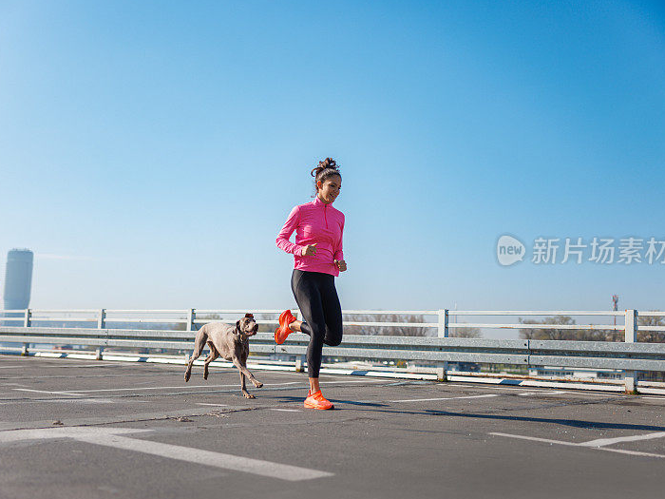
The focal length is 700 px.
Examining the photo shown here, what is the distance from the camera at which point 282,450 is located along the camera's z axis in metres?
3.92

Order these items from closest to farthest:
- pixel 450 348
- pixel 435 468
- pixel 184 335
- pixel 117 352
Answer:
pixel 435 468, pixel 450 348, pixel 184 335, pixel 117 352

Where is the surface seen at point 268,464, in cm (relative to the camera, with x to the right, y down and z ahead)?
(-32, 107, 346)

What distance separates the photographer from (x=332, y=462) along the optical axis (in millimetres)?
3591

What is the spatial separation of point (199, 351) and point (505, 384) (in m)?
4.58

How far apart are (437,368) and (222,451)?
756 centimetres

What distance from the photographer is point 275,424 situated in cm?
506

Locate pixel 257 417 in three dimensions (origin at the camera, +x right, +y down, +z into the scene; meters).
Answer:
(-0.59, 1.32, 5.47)

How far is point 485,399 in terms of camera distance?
25.3 ft

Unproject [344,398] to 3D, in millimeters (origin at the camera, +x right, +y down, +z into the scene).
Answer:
(126, 1591, 7418)

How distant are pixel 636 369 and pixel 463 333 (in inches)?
150

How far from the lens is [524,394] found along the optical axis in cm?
862

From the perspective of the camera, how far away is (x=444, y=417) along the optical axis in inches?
229

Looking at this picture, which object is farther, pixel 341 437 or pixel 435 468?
pixel 341 437

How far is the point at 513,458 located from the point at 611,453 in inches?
28.0

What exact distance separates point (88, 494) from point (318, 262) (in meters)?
4.05

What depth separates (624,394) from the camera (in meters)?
9.23

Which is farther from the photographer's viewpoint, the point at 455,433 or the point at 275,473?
the point at 455,433

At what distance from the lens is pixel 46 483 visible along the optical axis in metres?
2.96

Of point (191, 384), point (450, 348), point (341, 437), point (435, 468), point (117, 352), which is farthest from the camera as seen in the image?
point (117, 352)

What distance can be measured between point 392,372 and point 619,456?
7.48 meters

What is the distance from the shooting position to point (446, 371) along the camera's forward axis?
10.9 m

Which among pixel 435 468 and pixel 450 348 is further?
pixel 450 348
